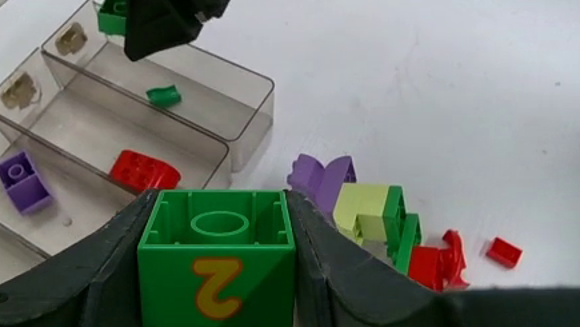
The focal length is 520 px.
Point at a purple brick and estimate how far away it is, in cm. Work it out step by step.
Location: (27, 190)
Opposite edges: (8, 158), (38, 210)
Size in the image = √((38 - 8)² + (210 - 158)²) = 60 px
True size ≈ 5.6 cm
Distance from the camera = focal length × true size / size in the image = 520 × 5.6 / 60 = 48.5 cm
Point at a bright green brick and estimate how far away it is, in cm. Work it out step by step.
Location: (216, 250)
Opposite edges: (138, 260), (294, 260)
Size in the image = 294 - 138 = 156 px
True size ≈ 3.1 cm
Distance from the camera = focal length × true size / size in the image = 520 × 3.1 / 156 = 10.3 cm
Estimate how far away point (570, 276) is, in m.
0.43
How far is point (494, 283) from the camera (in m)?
0.44
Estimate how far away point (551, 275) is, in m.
0.44
